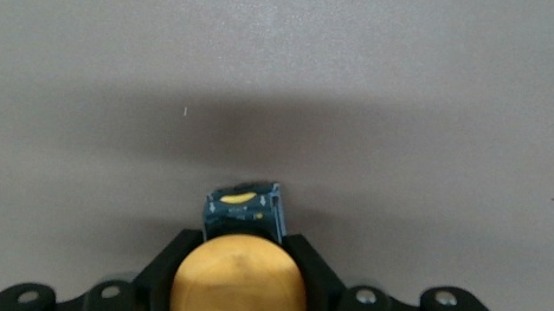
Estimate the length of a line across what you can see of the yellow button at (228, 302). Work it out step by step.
Real size: about 3.7 cm
Edges: (171, 302), (304, 302)
Apparent size = 304 - 171 = 133 px
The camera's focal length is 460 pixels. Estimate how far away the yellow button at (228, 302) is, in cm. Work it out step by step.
Distance = focal length * real size / apparent size = 460 * 3.7 / 133 = 12.8 cm
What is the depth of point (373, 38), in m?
0.199
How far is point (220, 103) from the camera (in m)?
0.201
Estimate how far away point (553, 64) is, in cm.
20.0
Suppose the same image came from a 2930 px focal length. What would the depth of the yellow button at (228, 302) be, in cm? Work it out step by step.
Distance = focal length * real size / apparent size = 2930 * 3.7 / 133 = 81.5 cm
